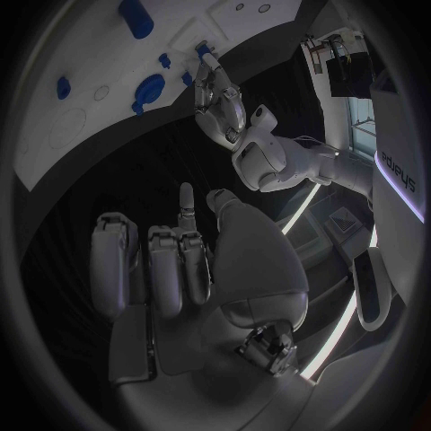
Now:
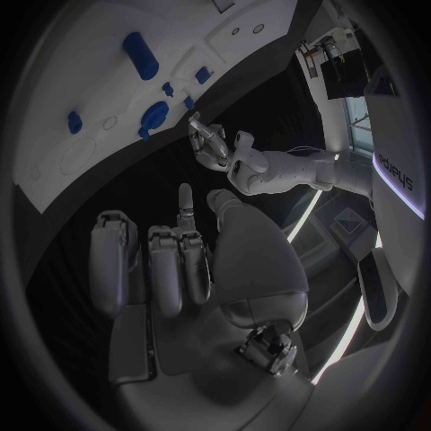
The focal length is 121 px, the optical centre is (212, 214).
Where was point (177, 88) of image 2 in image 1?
[175, 61]
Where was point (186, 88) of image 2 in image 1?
[184, 62]
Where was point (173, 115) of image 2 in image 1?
[170, 91]
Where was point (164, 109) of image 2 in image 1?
[160, 82]
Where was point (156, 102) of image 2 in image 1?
[152, 75]
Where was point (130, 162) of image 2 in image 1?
[123, 140]
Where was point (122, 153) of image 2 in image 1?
[114, 129]
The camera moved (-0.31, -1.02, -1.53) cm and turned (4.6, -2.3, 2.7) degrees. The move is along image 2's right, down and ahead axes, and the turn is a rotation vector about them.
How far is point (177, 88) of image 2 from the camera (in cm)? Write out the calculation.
Same point in image 1: (175, 61)
Lens distortion: too large to triangulate
Depth by eye ≈ 17.9 cm
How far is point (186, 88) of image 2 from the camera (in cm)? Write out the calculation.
Same point in image 1: (184, 62)
Lens distortion: too large to triangulate
Depth by eye ≈ 19.8 cm
